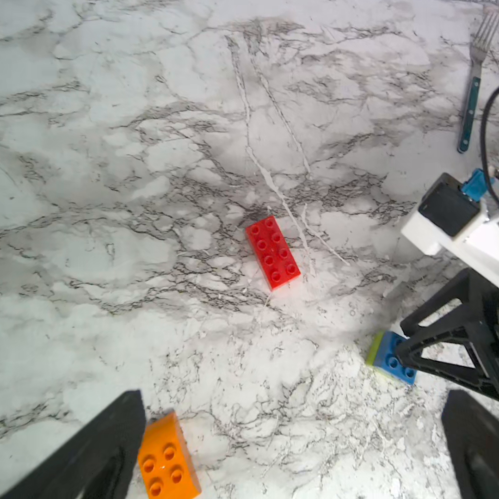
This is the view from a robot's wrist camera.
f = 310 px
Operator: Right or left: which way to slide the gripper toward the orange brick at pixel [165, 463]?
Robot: Left.
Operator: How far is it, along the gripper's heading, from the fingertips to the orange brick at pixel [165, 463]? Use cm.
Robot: 7.4 cm.
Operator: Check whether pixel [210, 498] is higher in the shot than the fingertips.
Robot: No.
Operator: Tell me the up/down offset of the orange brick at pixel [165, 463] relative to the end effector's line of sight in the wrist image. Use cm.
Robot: 16.9 cm down.
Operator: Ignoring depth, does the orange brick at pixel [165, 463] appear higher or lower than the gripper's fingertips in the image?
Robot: Lower.
